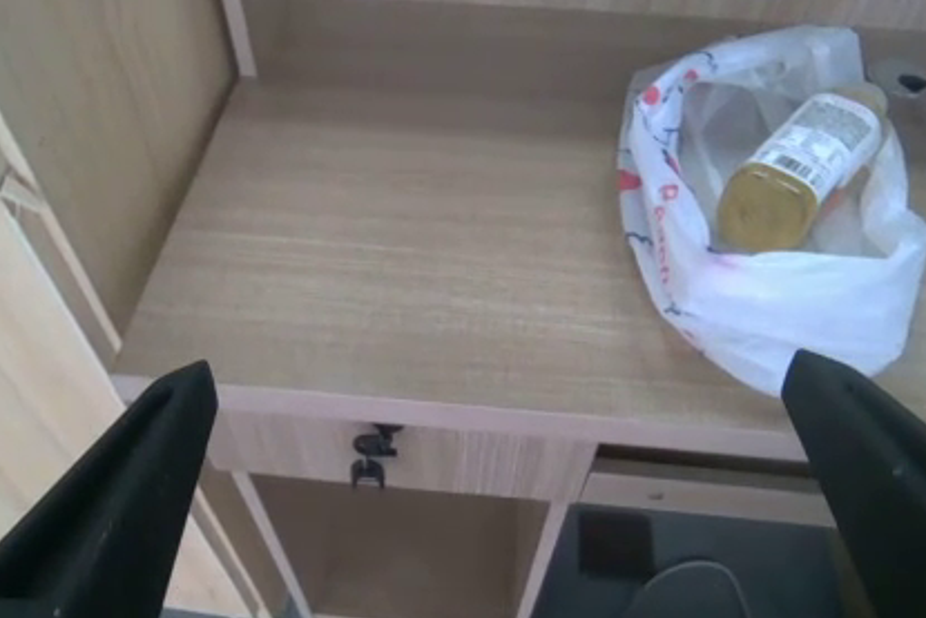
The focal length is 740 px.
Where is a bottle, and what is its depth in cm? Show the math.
Position in the image: (808, 161)
Endpoints: (769, 138), (832, 191)
Size in pixels = sqrt((832 - 769)**2 + (191 - 138)**2) = 82 px
True size ~ 5.7 cm
Distance from the camera = focal length * true size / size in pixels = 740 * 5.7 / 82 = 51.4 cm
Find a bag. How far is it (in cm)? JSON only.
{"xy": [822, 297], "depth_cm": 40.9}
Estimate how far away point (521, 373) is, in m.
0.475
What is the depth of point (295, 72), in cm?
65.7
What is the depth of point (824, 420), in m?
0.121
